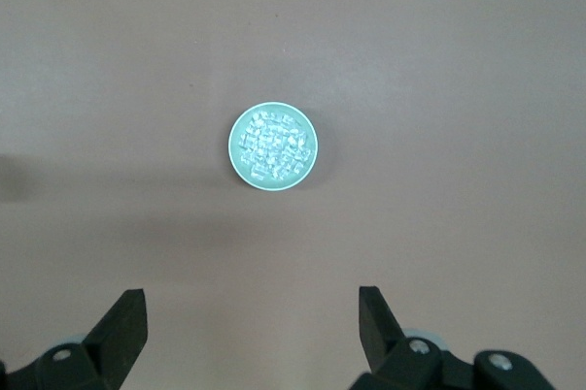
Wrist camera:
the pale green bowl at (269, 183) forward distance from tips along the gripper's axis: 0.430 m
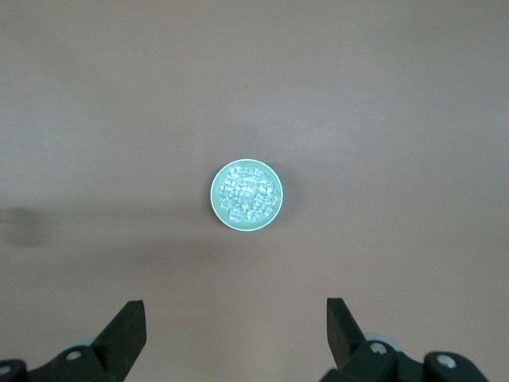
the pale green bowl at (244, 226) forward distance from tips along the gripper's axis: 0.428 m
